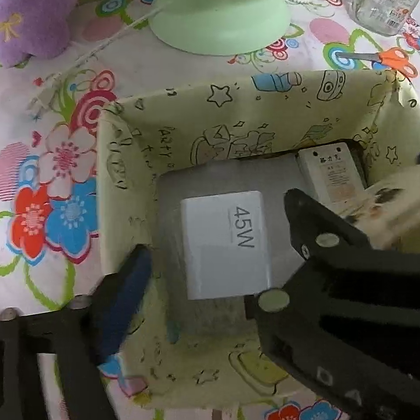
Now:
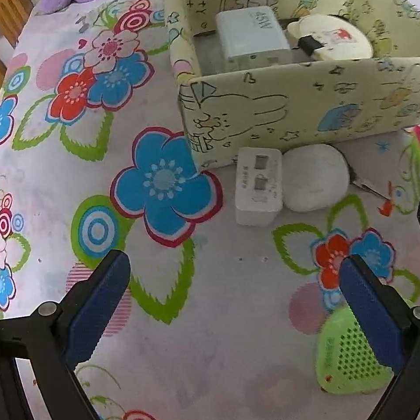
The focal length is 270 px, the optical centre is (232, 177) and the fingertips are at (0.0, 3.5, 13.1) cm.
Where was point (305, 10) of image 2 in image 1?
[309, 142]
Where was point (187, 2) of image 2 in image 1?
[145, 149]
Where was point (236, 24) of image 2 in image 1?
[206, 235]
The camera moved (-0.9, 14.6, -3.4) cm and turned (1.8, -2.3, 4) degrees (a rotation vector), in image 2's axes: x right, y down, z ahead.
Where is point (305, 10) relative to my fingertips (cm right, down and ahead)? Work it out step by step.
Match in image 1: (309, 142)
Lens distortion: too large to triangulate
Estimated depth: about 23.1 cm
Right of the camera: about 7.4 cm
Down from the camera: about -17.1 cm
Offset = (right, down, depth) - fingertips = (7.4, -17.1, 23.1) - (0.0, 3.5, 13.1) = (7.4, -20.6, 10.0) cm
Is that point where the fingertips would close? no
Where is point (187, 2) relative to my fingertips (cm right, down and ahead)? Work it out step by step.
Match in image 1: (145, 149)
Lens distortion: too large to triangulate
Estimated depth: about 20.3 cm
Right of the camera: about -4.0 cm
Down from the camera: about -15.7 cm
Offset = (right, down, depth) - fingertips = (-4.0, -15.7, 20.3) - (0.0, 3.5, 13.1) = (-4.0, -19.2, 7.2) cm
Is that point where the fingertips would close? no
